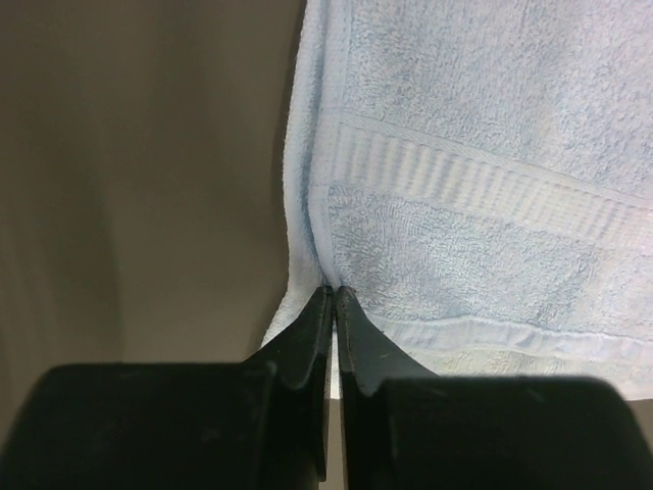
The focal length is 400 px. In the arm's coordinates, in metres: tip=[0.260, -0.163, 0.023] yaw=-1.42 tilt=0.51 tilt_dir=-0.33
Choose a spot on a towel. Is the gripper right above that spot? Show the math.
Towel: at (467, 157)
Going straight down, the gripper lands at: (328, 283)
Error right in the picture ~ 0.053 m
Error up in the picture ~ 0.048 m
Picture right, in the arm's axes = (cos(yaw), sin(yaw)) = (cos(-1.42), sin(-1.42)) = (0.150, -0.989)
Picture up, in the arm's axes = (-sin(yaw), cos(yaw)) = (0.989, 0.150)
Move = error right * picture right + error up * picture up = 0.053 * (0.150, -0.989) + 0.048 * (0.989, 0.150) = (0.055, -0.045) m
New position = tip + move = (0.260, -0.163) + (0.055, -0.045) = (0.315, -0.208) m
Distance to move = sqrt(0.055**2 + (-0.045)**2) = 0.071 m
Lined up (within 0.02 m)? 0.071 >= 0.02, so no
